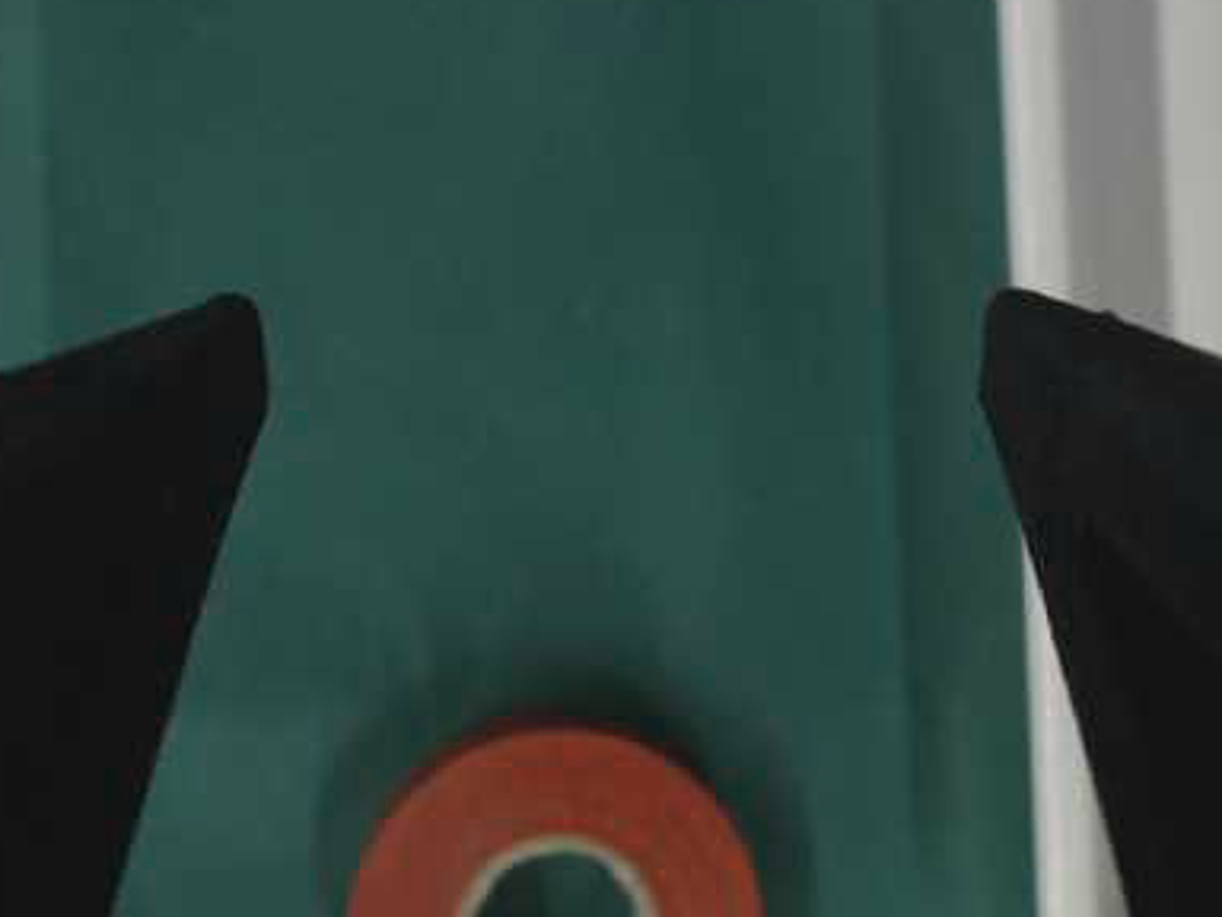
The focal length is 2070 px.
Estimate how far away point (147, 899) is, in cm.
37.7
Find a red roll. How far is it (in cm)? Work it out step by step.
Position in the image: (513, 797)
Edge pixels: (370, 843), (743, 843)
Span in pixels = 743 - 370 = 373 px
Actual span ≈ 6.7 cm
Depth = focal length * actual span / span in pixels = 2070 * 6.7 / 373 = 37.2 cm
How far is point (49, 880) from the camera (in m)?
0.12
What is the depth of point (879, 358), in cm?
39.2
